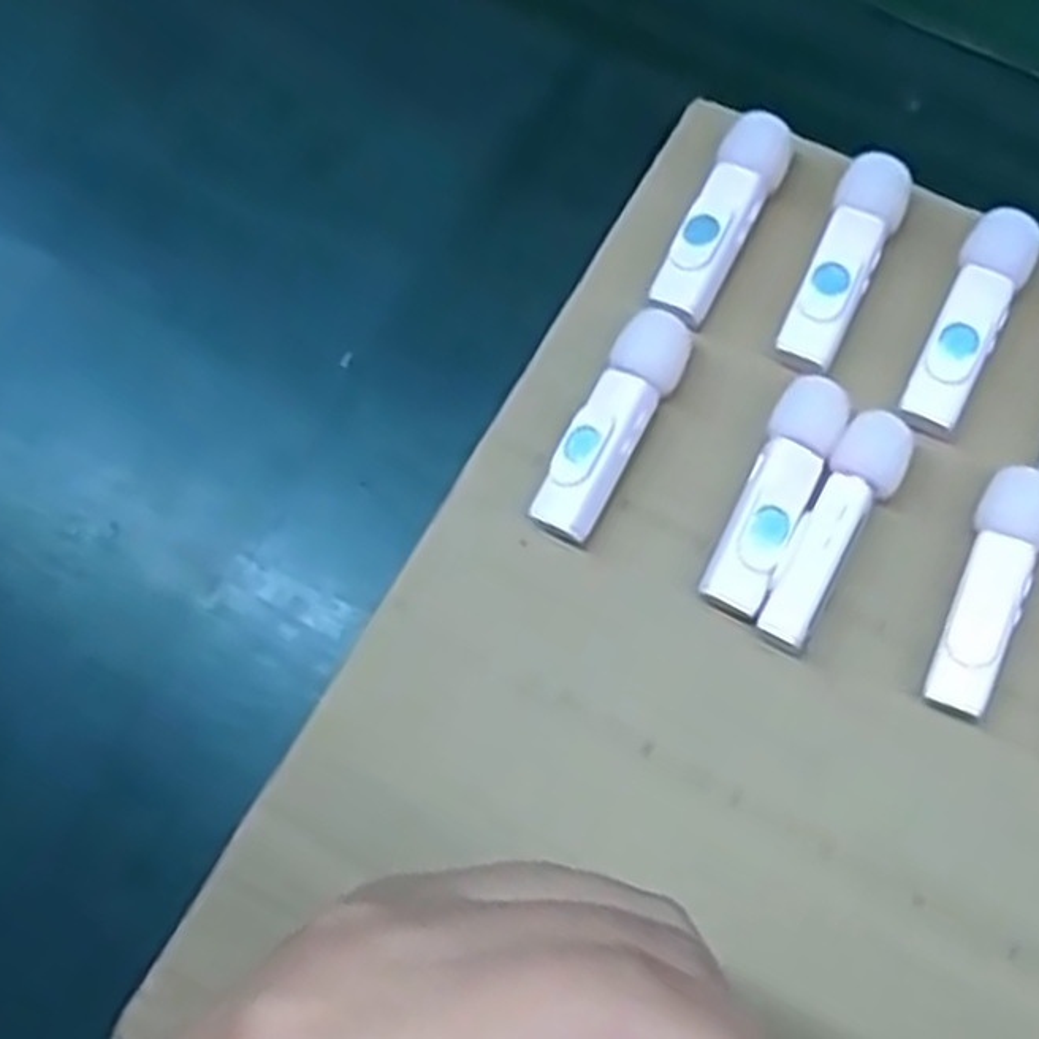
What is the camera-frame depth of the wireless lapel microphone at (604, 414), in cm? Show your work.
Opposite edges: (671, 313), (551, 532)
Actual size across the line of sight ≈ 6.7 cm
Size in pixels = √((671 - 551)² + (532 - 313)²) = 250 px
Focal length ≈ 1250 px
Distance = focal length × actual size / size in pixels = 1250 × 6.7 / 250 = 33.5 cm
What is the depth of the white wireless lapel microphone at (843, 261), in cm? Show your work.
Opposite edges: (889, 155), (804, 366)
Actual size across the line of sight ≈ 6.2 cm
Size in pixels = √((889 - 804)² + (366 - 155)²) = 227 px
Distance = focal length × actual size / size in pixels = 1250 × 6.2 / 227 = 34.1 cm
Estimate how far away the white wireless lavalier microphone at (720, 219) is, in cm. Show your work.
Opposite edges: (774, 115), (675, 314)
Actual size across the line of sight ≈ 6.1 cm
Size in pixels = √((774 - 675)² + (314 - 115)²) = 222 px
Distance = focal length × actual size / size in pixels = 1250 × 6.1 / 222 = 34.3 cm
